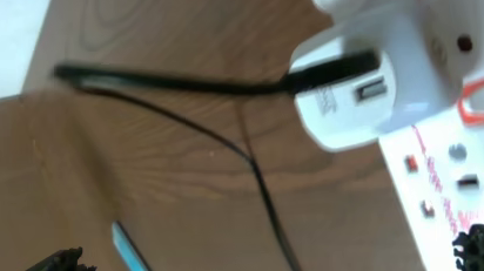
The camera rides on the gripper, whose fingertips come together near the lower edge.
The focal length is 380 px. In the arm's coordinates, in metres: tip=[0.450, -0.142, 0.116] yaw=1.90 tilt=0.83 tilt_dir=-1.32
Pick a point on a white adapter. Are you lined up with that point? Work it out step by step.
White adapter: pixel (371, 104)
Where the gripper would land, going straight down: (439, 153)
Offset right in the image ≈ -0.015 m
Offset up in the image ≈ 0.024 m
Image right, in the arm's axes = (cos(yaw), sin(yaw)) = (cos(1.90), sin(1.90)) = (-0.323, 0.946)
Image up, in the arm's axes = (-sin(yaw), cos(yaw)) = (-0.946, -0.323)
Move = offset right · image right + offset up · image up = -0.015 · (-0.323, 0.946) + 0.024 · (-0.946, -0.323) = (-0.018, -0.022) m
Target = tip + move = (0.450, -0.142) + (-0.018, -0.022) = (0.432, -0.164) m
Distance to move = √((-0.018)² + (-0.022)²) = 0.028 m
Lined up (within 0.02 m)? 0.028 ≥ 0.02, so no
